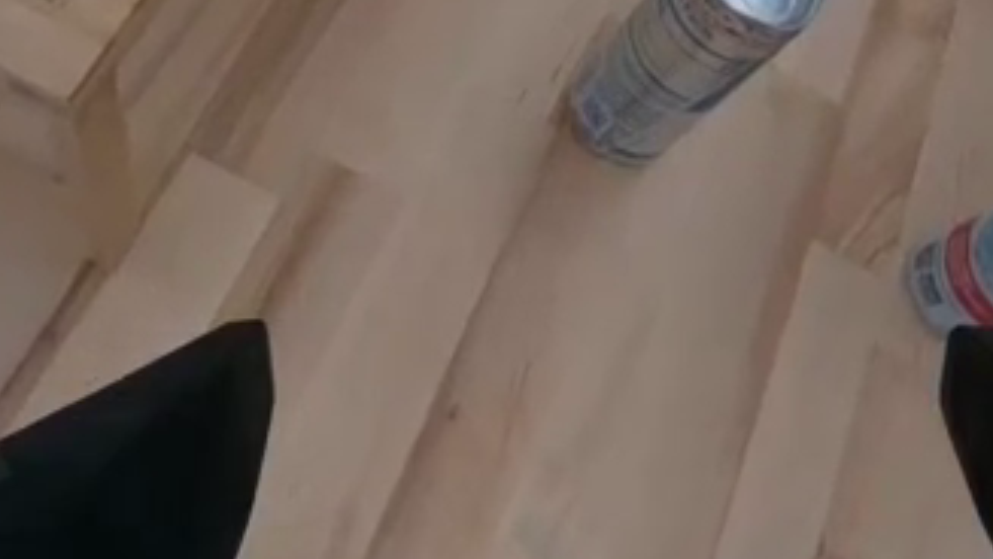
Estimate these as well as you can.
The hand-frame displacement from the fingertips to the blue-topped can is 0.057 m right, 0.005 m up and 0.255 m forward.
